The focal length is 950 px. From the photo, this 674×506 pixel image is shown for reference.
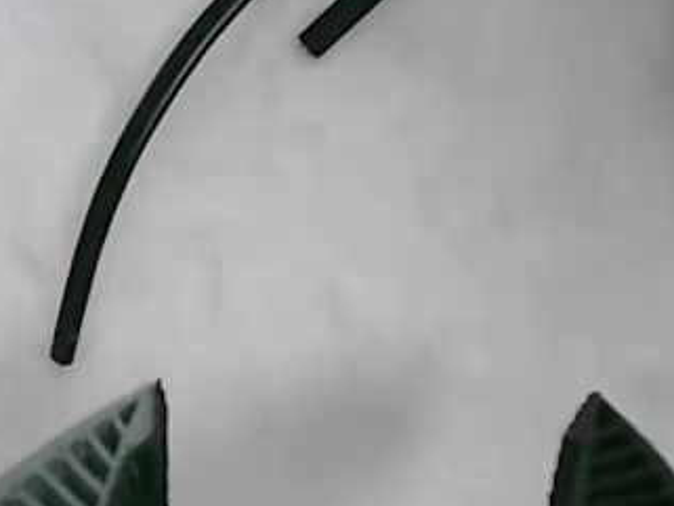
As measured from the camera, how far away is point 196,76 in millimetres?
149

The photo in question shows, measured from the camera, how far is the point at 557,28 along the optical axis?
14.7 cm

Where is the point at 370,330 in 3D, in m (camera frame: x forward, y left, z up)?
(0.148, -0.005, -0.012)

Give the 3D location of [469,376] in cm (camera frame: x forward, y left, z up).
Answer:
(14.7, -1.9, -1.8)

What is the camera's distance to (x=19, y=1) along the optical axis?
150 millimetres

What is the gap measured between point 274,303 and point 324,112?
3.1cm

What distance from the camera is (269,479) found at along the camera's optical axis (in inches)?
5.86

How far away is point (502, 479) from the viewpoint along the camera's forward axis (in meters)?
0.147

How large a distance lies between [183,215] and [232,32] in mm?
30

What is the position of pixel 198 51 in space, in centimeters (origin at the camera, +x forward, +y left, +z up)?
(14.7, 2.1, 3.1)

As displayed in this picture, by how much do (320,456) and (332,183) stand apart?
0.042 meters

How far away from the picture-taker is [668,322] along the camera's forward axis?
0.146 m

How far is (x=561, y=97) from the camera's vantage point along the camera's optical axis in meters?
0.147

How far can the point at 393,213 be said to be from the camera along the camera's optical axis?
0.485 ft

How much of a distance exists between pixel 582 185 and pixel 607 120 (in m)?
0.010

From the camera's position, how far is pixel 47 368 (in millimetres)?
150
